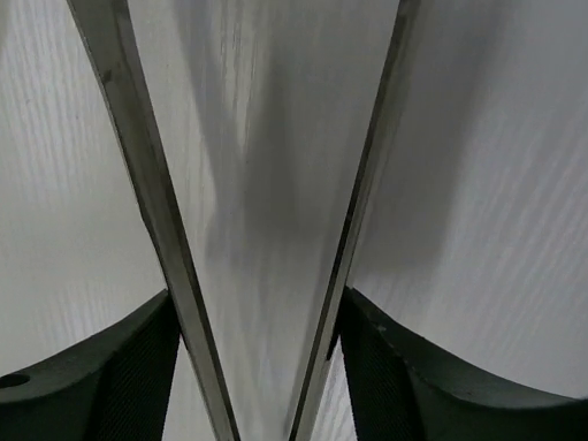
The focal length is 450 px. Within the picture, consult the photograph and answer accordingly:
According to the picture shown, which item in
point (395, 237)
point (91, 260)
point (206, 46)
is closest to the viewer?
point (206, 46)

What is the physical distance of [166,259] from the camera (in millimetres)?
160

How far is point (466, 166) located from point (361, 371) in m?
0.065

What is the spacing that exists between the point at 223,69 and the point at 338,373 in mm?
120

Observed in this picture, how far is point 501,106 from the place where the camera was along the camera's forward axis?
0.123 meters

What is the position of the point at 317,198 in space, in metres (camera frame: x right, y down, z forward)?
(0.007, -0.007, 0.143)

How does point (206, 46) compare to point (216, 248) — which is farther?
point (216, 248)

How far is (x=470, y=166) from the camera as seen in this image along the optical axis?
13.2 centimetres

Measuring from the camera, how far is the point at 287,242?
15.2 cm

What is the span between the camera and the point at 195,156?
5.57 inches

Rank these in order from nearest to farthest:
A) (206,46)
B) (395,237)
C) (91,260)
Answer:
(206,46), (395,237), (91,260)

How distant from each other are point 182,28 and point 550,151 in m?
0.107

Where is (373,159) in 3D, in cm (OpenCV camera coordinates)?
(2.3, -1.8, 13.4)

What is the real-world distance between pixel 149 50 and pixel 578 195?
12.9 centimetres

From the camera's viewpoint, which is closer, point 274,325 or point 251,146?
point 251,146

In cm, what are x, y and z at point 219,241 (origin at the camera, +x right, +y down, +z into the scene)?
(-2.6, 0.7, 15.5)

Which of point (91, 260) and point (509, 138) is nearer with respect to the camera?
point (509, 138)

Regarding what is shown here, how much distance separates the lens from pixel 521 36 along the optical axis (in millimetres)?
115

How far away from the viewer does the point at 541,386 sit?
0.166m

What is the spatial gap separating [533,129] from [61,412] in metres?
0.127

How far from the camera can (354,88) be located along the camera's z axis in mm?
126

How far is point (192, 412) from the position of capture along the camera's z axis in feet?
0.658
